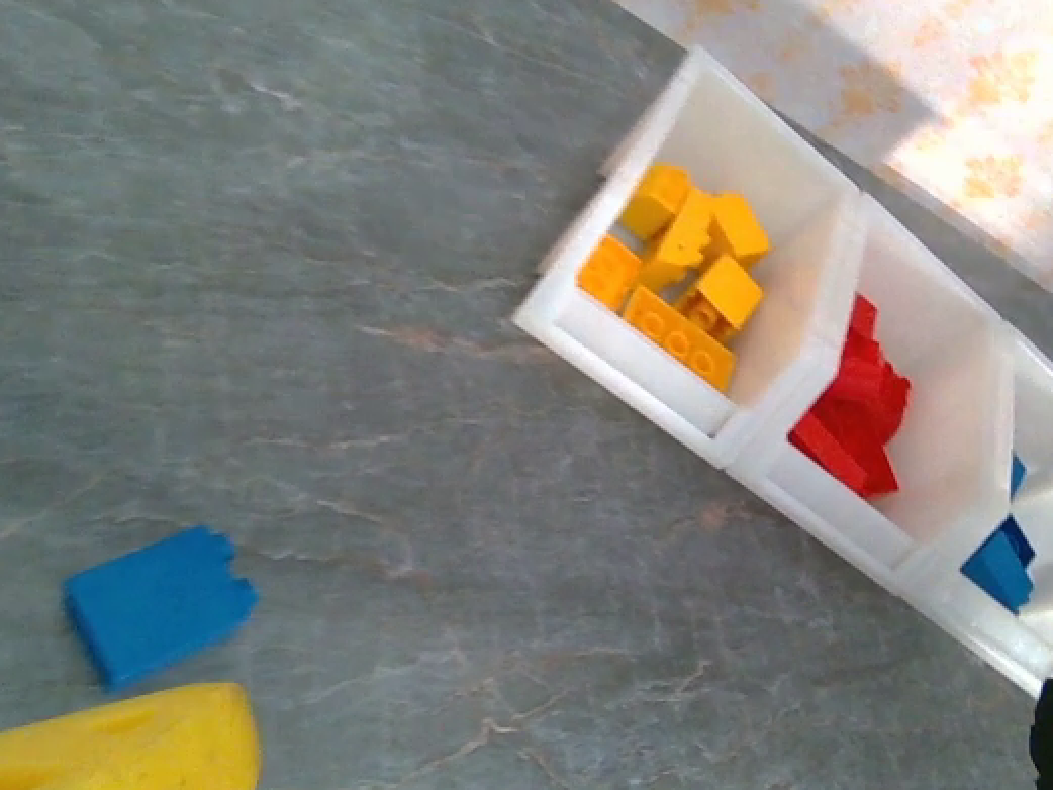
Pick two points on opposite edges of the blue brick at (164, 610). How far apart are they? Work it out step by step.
True span ≈ 3.3 cm
Edge pixels: (136, 552), (186, 655)
Apparent span = √((186 − 136)² + (655 − 552)²) = 114 px
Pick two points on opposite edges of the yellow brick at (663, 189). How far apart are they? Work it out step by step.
True span ≈ 4.3 cm
Edge pixels: (637, 233), (678, 166)
Apparent span = √((678 − 637)² + (233 − 166)²) = 79 px
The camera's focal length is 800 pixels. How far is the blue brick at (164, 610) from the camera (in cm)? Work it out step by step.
Depth = focal length × true span / apparent span = 800 × 3.3 / 114 = 23.2 cm
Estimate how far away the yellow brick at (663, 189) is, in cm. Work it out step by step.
Depth = focal length × true span / apparent span = 800 × 4.3 / 79 = 43.5 cm
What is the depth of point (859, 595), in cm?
43.0
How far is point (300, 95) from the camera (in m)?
0.359
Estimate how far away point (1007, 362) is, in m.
0.453
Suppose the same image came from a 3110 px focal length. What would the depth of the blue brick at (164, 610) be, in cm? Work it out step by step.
Depth = focal length × true span / apparent span = 3110 × 3.3 / 114 = 90.0 cm
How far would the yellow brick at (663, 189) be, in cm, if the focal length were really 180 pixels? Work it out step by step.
Depth = focal length × true span / apparent span = 180 × 4.3 / 79 = 9.8 cm
